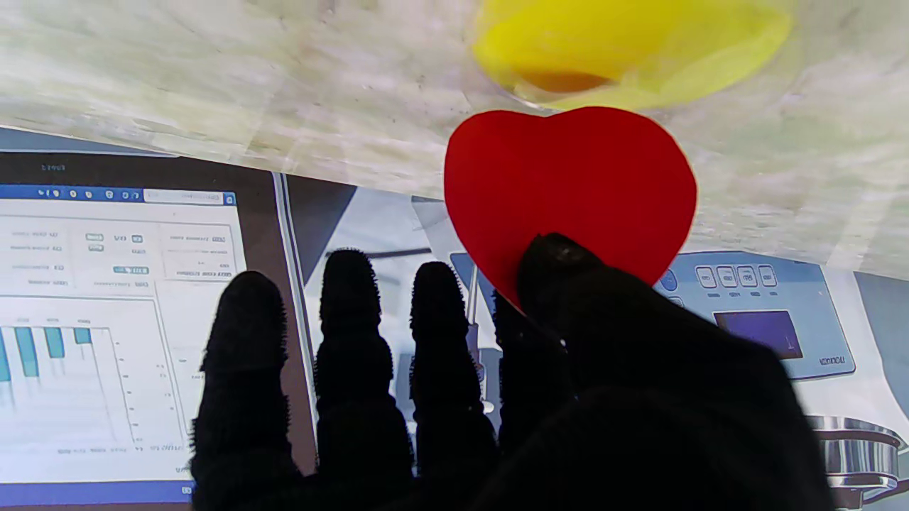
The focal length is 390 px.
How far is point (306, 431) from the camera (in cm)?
39.1
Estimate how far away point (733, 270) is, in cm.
49.7
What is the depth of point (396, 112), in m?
0.18
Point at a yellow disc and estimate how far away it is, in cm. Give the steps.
Position in the image: (626, 54)
Opposite edges: (474, 55), (773, 55)
Span in pixels = 773 - 474 = 299 px
Real span ≈ 8.5 cm
Depth = focal length · real span / span in pixels = 390 · 8.5 / 299 = 11.1 cm
